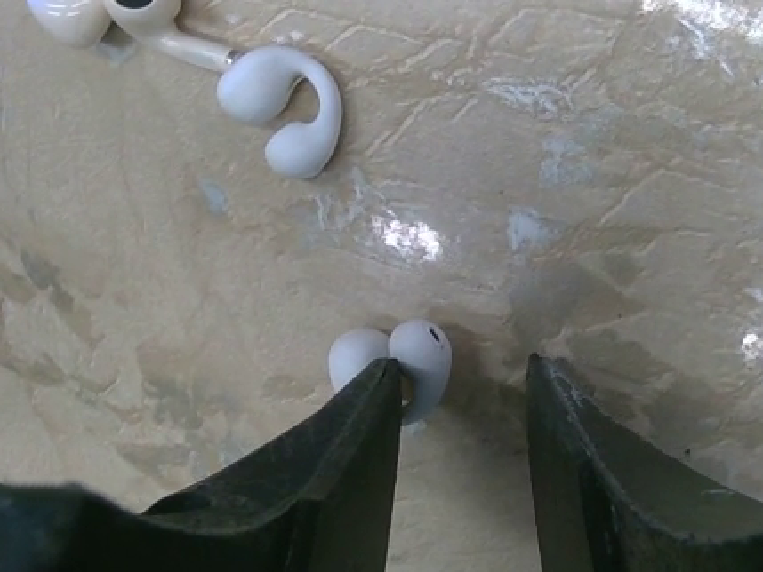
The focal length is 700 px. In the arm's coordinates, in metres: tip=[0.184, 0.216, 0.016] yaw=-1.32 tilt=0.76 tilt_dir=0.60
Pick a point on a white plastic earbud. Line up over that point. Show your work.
White plastic earbud: at (70, 11)
Where the gripper would land: (469, 363)
Offset right in the image ~ -0.087 m
Offset up in the image ~ 0.077 m
Image right, in the arm's axes = (cos(yaw), sin(yaw)) = (cos(-1.32), sin(-1.32)) = (0.248, -0.969)
Image up, in the arm's axes = (-sin(yaw), cos(yaw)) = (0.969, 0.248)
Move = offset right * image right + offset up * image up = -0.087 * (0.248, -0.969) + 0.077 * (0.969, 0.248) = (0.053, 0.103) m
Goal = tip + move = (0.184, 0.216) + (0.053, 0.103) = (0.237, 0.319) m
Distance to move = sqrt(0.053**2 + 0.103**2) = 0.116 m
Lined up to begin with (within 0.02 m)? 0.116 >= 0.02, so no
